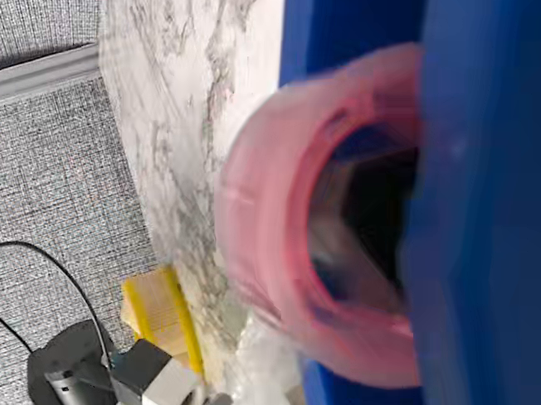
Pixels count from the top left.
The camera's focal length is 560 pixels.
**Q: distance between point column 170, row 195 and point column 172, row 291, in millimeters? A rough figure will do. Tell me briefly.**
Approximately 161 mm.

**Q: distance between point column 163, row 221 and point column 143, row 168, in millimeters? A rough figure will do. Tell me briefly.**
Approximately 84 mm.

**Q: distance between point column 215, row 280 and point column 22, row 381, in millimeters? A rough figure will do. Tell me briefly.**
Approximately 465 mm.

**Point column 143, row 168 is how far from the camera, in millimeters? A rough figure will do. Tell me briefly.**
Approximately 706 mm.

